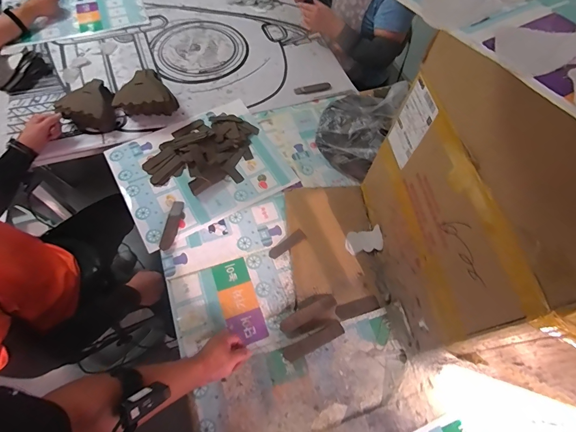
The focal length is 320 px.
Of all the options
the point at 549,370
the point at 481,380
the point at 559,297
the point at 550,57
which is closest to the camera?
the point at 550,57

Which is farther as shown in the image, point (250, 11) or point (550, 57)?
point (250, 11)

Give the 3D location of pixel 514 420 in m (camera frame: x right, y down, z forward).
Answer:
(0.420, 0.379, 0.588)

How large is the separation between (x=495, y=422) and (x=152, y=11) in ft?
5.425

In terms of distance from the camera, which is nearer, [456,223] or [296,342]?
[456,223]

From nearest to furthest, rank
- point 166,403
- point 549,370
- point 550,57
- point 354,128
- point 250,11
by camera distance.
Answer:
1. point 550,57
2. point 549,370
3. point 166,403
4. point 354,128
5. point 250,11

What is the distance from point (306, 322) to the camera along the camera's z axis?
2.347ft

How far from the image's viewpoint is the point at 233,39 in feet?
3.945

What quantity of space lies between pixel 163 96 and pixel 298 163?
1.423ft

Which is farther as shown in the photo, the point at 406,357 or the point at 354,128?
the point at 354,128

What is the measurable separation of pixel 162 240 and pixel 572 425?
34.14 inches

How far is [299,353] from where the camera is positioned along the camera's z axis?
0.691 metres

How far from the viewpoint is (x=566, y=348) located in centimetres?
38.7

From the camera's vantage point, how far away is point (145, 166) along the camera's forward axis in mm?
910

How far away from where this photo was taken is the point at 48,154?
3.011 feet

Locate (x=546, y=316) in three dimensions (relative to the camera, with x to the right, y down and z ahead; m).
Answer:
(0.307, 0.119, 0.377)

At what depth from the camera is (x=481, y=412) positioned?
0.622 m

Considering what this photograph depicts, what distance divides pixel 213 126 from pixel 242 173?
0.613 feet

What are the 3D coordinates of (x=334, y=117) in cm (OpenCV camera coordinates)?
(13.7, -29.0, 94.1)

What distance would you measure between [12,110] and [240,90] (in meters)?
0.709

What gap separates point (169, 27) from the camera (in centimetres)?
120.9

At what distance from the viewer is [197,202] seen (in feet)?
2.863

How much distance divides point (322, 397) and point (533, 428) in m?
0.376
